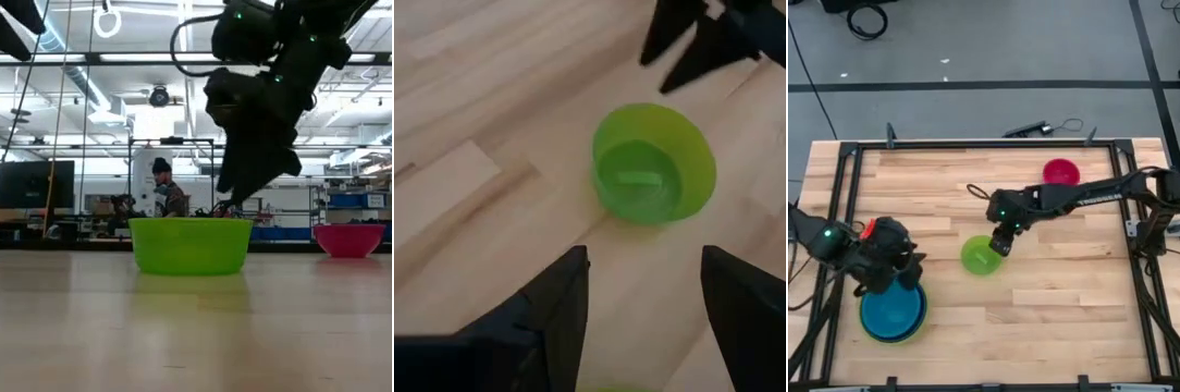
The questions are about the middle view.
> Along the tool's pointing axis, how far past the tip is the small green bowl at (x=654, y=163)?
Roughly 26.5 cm ahead of the tips.
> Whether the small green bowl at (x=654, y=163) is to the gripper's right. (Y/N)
Y.
